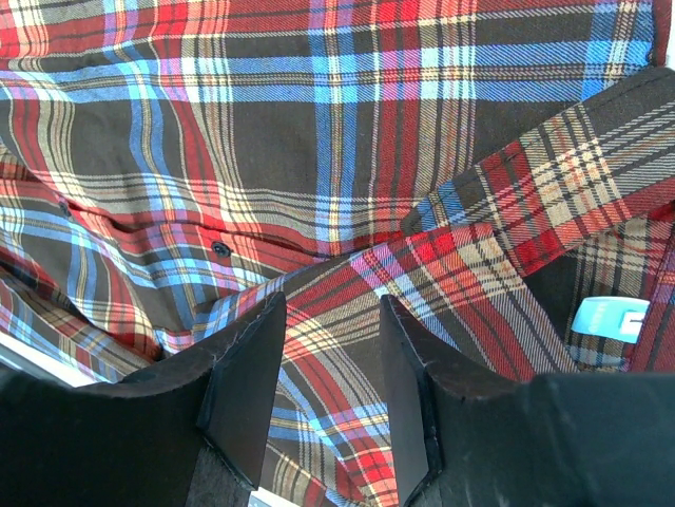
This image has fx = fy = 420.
the plaid shirt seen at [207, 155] left or right of hand: left
the plaid shirt ahead of fingertips along the approach axis (cm): 10
